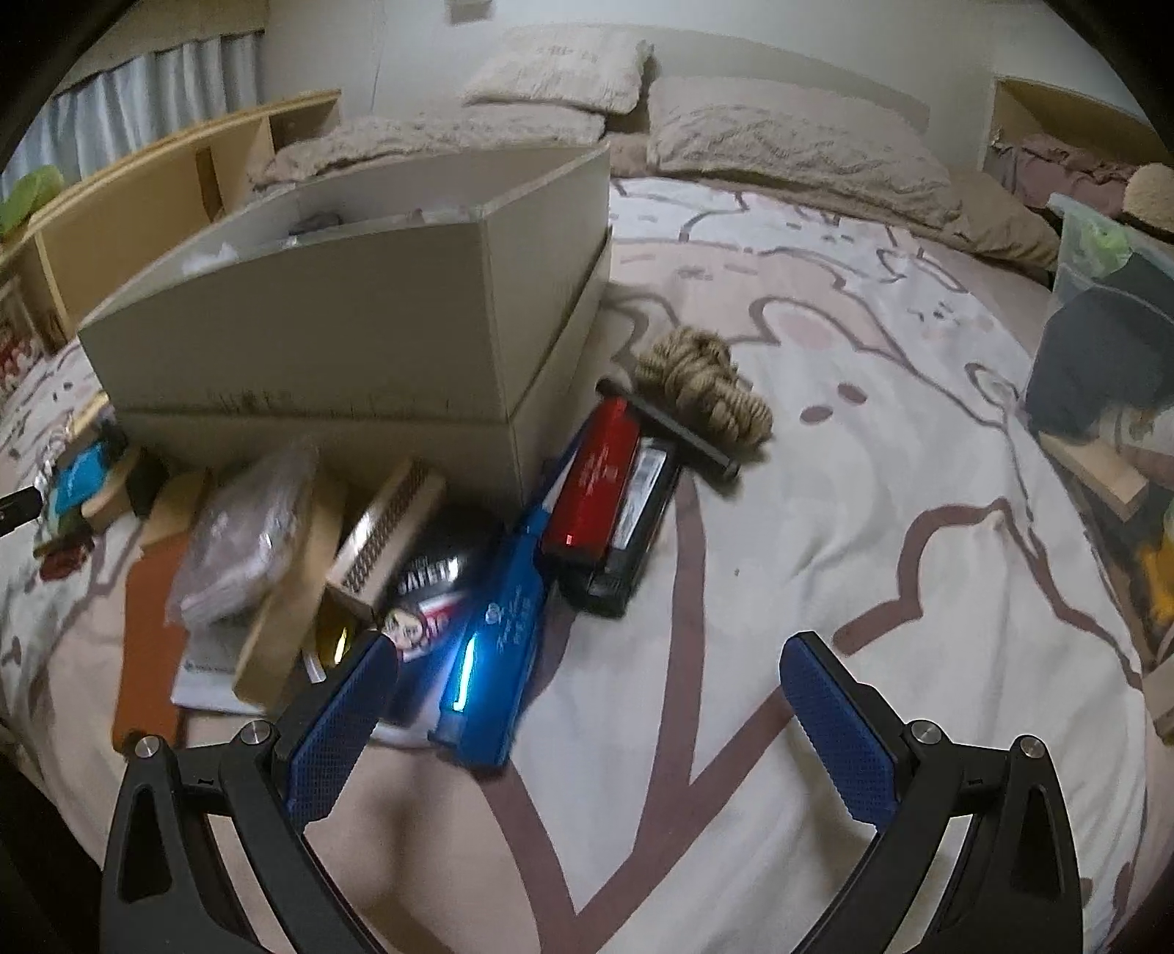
From the camera's view, to reach the plastic bag at <246, 531>, which way must the red battery pack travel horizontally?
[A] left
[B] right
[A] left

Is the red battery pack less than 5cm in width?
[A] No
[B] Yes
[B] Yes

